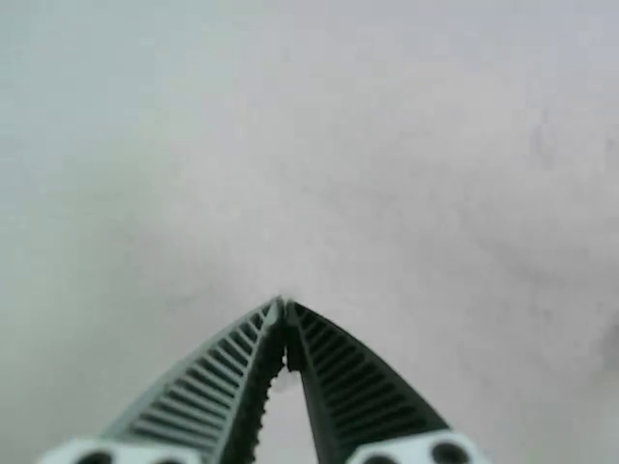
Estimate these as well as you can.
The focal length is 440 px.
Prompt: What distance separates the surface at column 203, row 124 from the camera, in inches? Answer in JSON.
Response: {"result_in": 9.6}

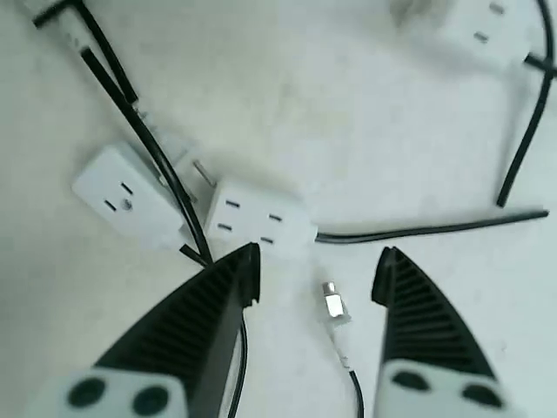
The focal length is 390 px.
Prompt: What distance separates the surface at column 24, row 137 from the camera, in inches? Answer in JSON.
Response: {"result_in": 7.4}

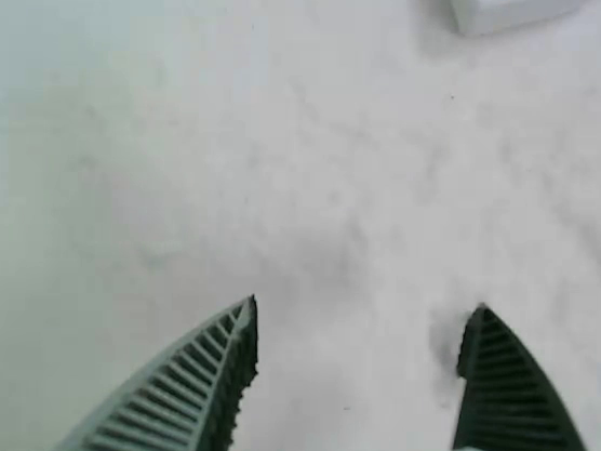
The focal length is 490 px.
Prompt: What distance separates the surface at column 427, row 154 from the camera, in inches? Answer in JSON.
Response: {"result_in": 7.2}

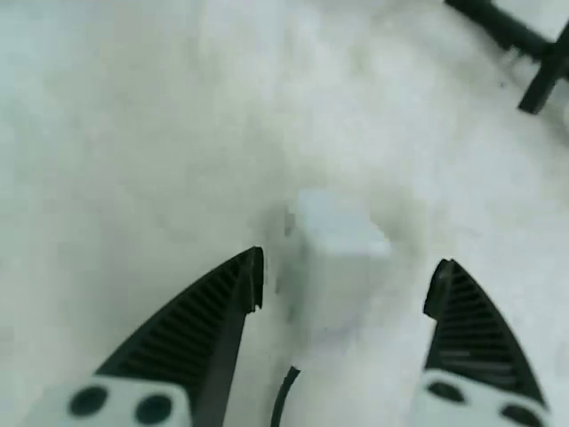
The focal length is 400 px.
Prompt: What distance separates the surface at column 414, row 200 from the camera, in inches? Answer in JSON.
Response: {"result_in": 4.9}

